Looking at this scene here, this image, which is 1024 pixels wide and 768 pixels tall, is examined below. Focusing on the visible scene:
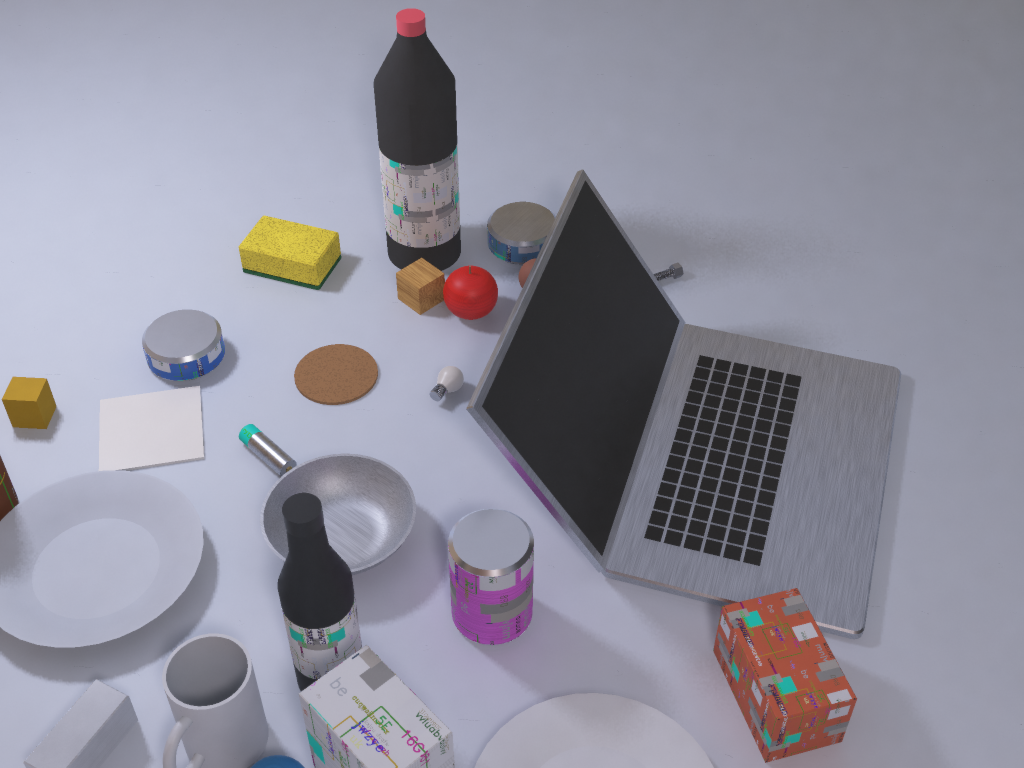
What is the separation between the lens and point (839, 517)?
4.133 feet

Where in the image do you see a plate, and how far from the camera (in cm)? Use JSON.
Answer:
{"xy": [95, 557], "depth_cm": 123.4}

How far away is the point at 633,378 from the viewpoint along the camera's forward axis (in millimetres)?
1337

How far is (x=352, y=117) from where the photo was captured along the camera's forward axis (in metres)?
1.764

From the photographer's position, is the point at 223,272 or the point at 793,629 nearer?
the point at 793,629

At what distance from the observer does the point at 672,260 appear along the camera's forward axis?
5.091 feet

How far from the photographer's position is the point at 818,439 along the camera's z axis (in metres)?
1.332

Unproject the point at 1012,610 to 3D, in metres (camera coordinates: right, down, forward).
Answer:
(0.460, 0.208, 1.198)

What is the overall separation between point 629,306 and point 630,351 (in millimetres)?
52

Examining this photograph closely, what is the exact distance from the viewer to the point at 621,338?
52.61 inches

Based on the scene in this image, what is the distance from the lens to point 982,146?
171.9 centimetres

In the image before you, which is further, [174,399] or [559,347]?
[174,399]

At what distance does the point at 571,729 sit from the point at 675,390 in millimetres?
419

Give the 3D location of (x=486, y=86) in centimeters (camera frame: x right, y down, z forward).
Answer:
(-3.6, -41.5, 181.9)

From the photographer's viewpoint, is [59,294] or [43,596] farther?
[59,294]

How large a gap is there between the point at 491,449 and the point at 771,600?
13.69 inches

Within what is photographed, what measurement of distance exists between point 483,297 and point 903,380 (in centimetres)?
46.5

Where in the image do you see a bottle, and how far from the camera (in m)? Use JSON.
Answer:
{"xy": [418, 148], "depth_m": 1.408}

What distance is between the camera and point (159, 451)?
1.330m
